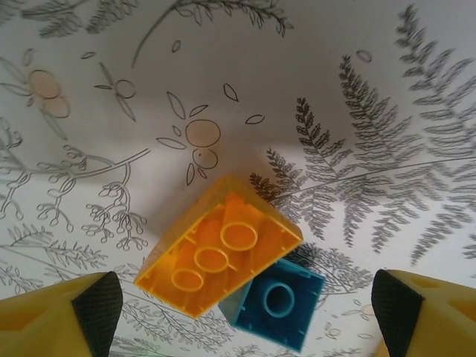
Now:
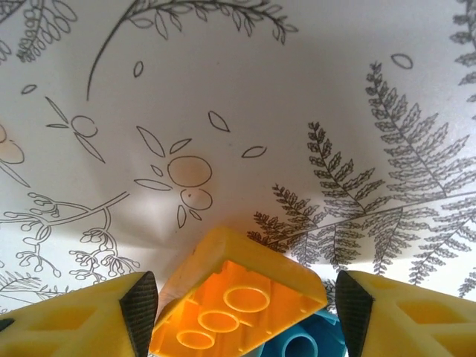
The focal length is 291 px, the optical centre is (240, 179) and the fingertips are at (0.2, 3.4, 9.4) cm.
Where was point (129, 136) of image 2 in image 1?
[159, 99]
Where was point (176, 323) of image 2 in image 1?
[173, 262]
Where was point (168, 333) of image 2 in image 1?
[164, 272]
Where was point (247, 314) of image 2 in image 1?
[236, 254]
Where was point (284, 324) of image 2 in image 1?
[266, 262]
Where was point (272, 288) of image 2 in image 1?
[261, 226]
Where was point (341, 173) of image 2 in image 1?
[320, 142]
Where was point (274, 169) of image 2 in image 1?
[268, 135]
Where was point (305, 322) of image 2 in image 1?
[285, 277]
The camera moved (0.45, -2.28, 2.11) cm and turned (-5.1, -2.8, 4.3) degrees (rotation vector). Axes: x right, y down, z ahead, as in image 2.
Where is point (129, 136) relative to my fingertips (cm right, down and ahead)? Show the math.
Same point in image 1: (159, 99)
Lens distortion: small
With the camera's turn undone = (159, 99) rotated by (5.1, 2.8, -4.3) degrees = (165, 78)
Shift in y = 78 - 136 = -58 px
Pixels from centre = 78 - 179 = -101 px
Depth = (focal length · move down - pixels from centre · move ahead) / shift = (291 · (-2.28) - (-101) · 2.11) / (-58) = (-663.48 - (-213.11)) / (-58) = -450.37 / (-58) = 7.8 cm
Right of the camera = (x - centre x) · depth / focal length = (129 - 240) · 7.8 / 291 = -3.0 cm
Down from the camera = (y - centre y) · depth / focal length = (136 - 179) · 7.8 / 291 = -1.2 cm
Offset = (right, down, depth) - fingertips = (-3.0, -1.2, 7.8) - (0.2, 3.4, 9.4) = (-3.2, -4.6, -1.6) cm
Is that point where the fingertips would close? no
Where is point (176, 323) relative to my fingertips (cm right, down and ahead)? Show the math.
Same point in image 1: (173, 262)
Lens distortion: small
With the camera's turn undone = (173, 262) rotated by (5.1, 2.8, -4.3) degrees = (194, 238)
Shift in y = 238 - 323 = -85 px
Pixels from centre = 238 - 179 = 59 px
Depth = (focal length · move down - pixels from centre · move ahead) / shift = (291 · (-2.28) - 59 · 2.11) / (-85) = (-663.48 - 124.49) / (-85) = -787.97 / (-85) = 9.3 cm
Right of the camera = (x - centre x) · depth / focal length = (176 - 240) · 9.3 / 291 = -2.0 cm
Down from the camera = (y - centre y) · depth / focal length = (323 - 179) · 9.3 / 291 = 4.6 cm
Offset = (right, down, depth) - fingertips = (-2.0, 4.6, 9.3) - (0.2, 3.4, 9.4) = (-2.2, 1.2, -0.1) cm
Is that point where the fingertips would close? maybe
